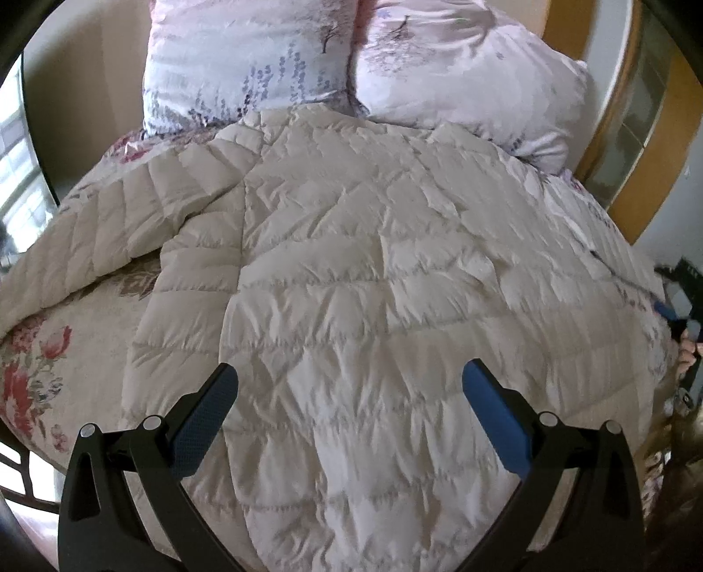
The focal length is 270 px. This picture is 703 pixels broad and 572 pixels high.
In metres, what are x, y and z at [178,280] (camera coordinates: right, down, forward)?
(-0.125, -0.004, 0.168)

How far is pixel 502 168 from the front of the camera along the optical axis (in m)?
0.376

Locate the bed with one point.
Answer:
(53,352)

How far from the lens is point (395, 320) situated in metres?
0.168

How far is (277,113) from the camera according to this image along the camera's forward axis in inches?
12.65

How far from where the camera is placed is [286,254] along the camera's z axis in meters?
0.196

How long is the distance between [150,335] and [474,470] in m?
0.212

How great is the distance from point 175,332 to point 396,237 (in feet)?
0.585

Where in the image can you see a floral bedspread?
[35, 374]

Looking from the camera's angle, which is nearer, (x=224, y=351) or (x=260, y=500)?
(x=260, y=500)

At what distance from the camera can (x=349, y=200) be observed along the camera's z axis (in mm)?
244

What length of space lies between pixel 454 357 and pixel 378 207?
0.490 feet

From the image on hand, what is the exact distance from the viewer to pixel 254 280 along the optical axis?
0.180 m

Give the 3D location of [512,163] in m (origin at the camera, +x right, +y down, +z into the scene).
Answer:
(0.293, -0.223, 0.390)

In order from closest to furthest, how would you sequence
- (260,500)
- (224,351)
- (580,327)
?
(260,500), (224,351), (580,327)

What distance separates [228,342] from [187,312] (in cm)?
3.8

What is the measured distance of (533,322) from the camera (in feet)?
0.586

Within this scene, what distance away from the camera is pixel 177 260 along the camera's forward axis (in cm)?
17.8

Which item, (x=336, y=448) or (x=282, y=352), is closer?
(x=336, y=448)
